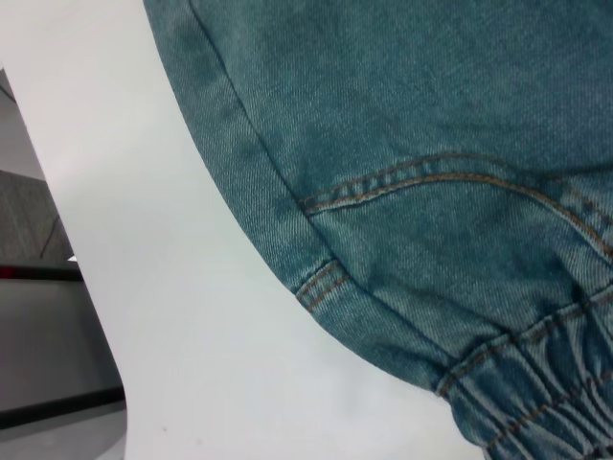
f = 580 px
**Question:** i need the depth for the spot at (403, 35)
**Answer:** ~226 millimeters

**Question:** Is it the case that the spot at (323, 102) is closer to the camera than the spot at (27, 385)? (Y/N)
**Answer:** Y

**Question:** Camera-to-spot at (232, 34) range?
**Answer:** ~251 millimeters

**Question:** Give me the range from the camera to the spot at (153, 335).
**Answer:** ~255 millimeters

**Question:** Work out which of the spot at (453, 323) and the spot at (136, 377) is closer to the camera.
**Answer:** The spot at (453, 323)

**Question:** how far between the spot at (323, 102) and the spot at (27, 385)
**Answer:** ~397 millimeters

**Question:** I'm wondering how far the spot at (453, 323) is from the spot at (153, 335).
**Answer:** ~131 millimeters

**Question:** Tell me how far it is between the spot at (232, 34) and the spot at (403, 35).
**Answer:** ~75 millimeters

